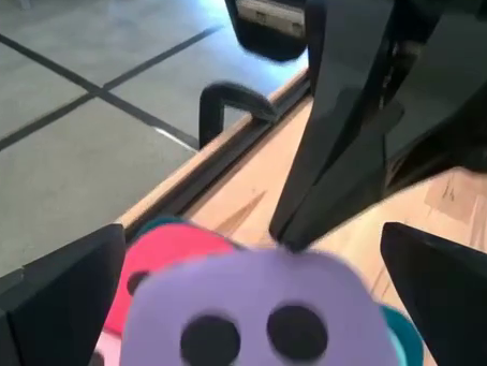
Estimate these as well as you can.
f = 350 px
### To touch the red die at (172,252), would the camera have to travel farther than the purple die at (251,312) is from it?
yes

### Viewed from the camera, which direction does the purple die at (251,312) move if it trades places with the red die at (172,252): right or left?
left

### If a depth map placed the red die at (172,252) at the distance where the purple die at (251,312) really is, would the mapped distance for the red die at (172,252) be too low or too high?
too low

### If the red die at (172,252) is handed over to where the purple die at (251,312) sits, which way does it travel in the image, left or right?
right

